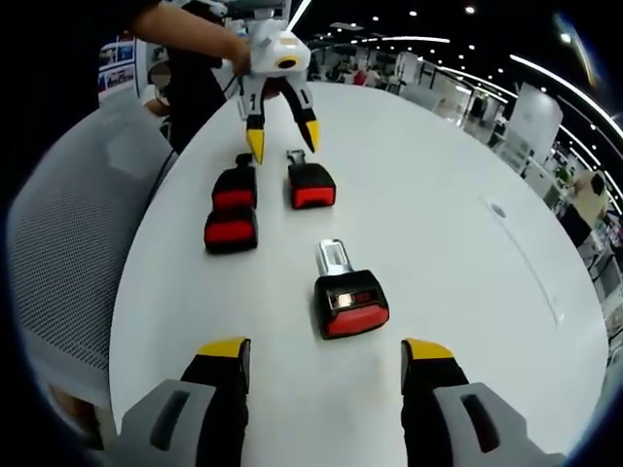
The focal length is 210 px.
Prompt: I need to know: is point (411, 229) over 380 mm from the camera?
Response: no

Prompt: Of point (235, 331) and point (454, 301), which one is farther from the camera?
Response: Point (454, 301), it's more distant.

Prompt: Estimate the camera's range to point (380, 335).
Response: Estimated at 152 mm.

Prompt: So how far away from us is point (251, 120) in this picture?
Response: Roughly 237 mm.

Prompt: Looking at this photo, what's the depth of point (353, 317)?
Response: Roughly 134 mm.

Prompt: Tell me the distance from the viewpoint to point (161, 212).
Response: Point (161, 212) sits about 223 mm away.

